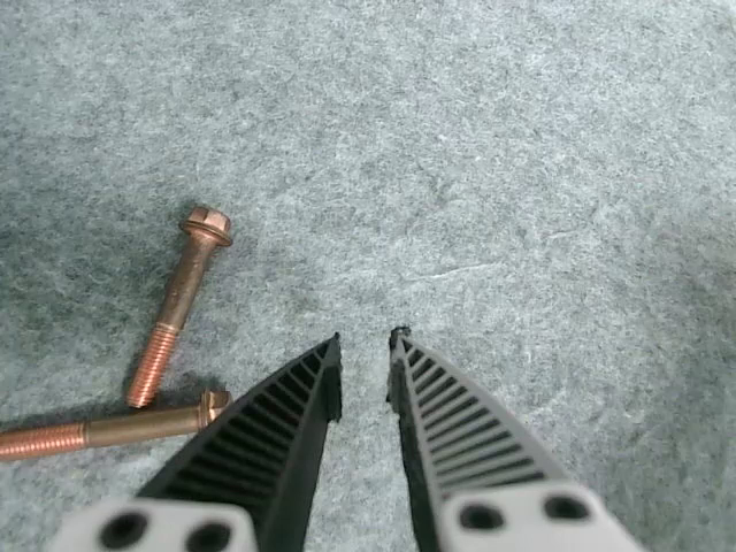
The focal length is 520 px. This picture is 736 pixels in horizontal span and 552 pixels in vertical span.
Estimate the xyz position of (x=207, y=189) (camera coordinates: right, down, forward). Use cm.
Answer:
(-6.5, -3.5, 21.1)

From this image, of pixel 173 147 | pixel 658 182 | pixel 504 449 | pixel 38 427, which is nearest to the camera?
pixel 504 449

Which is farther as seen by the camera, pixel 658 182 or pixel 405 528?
pixel 658 182

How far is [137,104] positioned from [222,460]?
0.176 metres

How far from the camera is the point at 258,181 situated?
0.712ft

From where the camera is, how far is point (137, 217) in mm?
201

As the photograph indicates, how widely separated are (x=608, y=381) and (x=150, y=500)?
204 millimetres

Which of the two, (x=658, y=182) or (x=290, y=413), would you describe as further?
(x=658, y=182)

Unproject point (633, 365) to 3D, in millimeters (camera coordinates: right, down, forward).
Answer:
(118, 40, 233)

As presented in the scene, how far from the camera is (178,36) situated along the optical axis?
228 millimetres

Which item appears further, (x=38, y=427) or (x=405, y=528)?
(x=405, y=528)

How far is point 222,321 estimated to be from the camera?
198mm

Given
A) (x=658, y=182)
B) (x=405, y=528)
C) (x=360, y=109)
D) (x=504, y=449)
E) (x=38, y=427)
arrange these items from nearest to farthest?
(x=504, y=449)
(x=38, y=427)
(x=405, y=528)
(x=360, y=109)
(x=658, y=182)

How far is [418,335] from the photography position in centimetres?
21.4

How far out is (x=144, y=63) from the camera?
221 mm

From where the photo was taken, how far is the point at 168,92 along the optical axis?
8.64 inches

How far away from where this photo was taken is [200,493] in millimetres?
83

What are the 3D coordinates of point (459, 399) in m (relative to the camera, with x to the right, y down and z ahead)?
(0.018, 0.025, 0.103)

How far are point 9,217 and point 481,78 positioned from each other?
0.704ft

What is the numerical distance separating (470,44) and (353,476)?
21.3 cm

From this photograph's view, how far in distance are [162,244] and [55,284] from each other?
3.9 cm

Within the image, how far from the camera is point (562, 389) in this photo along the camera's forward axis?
8.73 inches

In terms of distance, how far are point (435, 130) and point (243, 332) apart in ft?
0.424
